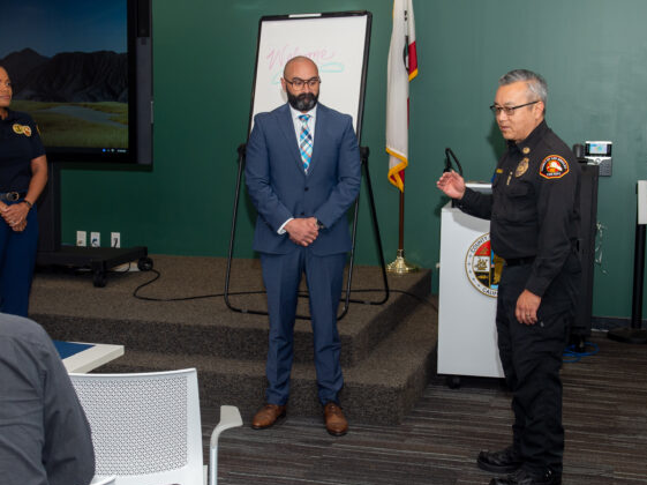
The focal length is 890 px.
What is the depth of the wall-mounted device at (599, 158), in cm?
547.7
